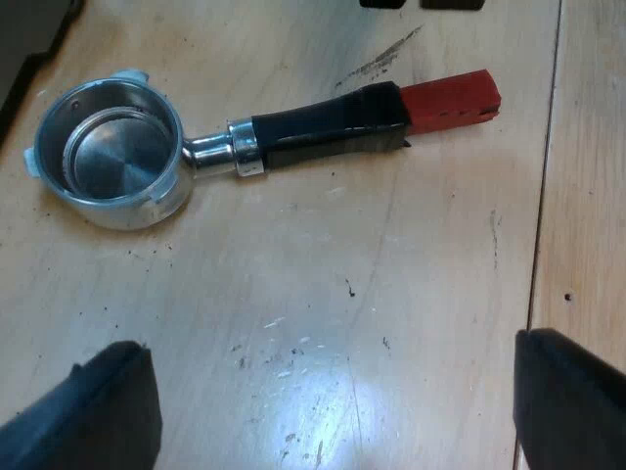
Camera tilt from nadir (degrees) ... 24
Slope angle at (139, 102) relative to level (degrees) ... 75
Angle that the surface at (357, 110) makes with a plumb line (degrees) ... 85
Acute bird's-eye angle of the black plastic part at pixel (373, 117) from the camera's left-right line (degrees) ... 13
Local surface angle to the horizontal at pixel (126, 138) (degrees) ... 14
